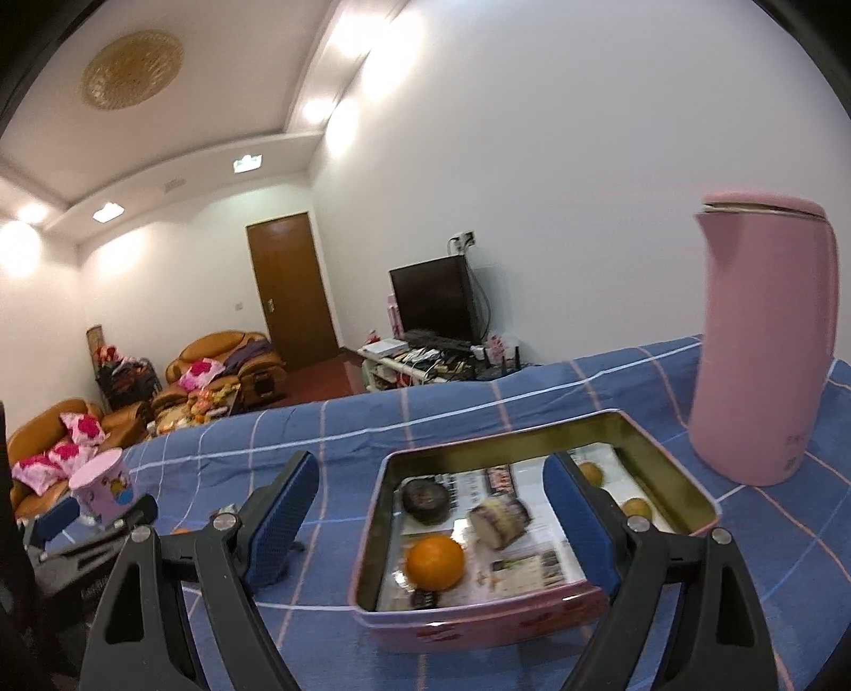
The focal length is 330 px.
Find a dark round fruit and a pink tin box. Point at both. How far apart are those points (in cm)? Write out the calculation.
Dark round fruit: at (424, 500), depth ≈ 22.6 cm
Pink tin box: at (479, 625), depth ≈ 11.5 cm
Difference across the image ≈ 3.4 cm
Depth difference = 22.6 - 11.5 = 11.1 cm
Straight-line distance = √(difference across the image² + depth difference²) = √(3.4² + 11.1²) = 11.6 cm
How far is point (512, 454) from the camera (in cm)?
26.2
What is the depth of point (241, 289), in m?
3.688
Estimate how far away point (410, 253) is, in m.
2.166
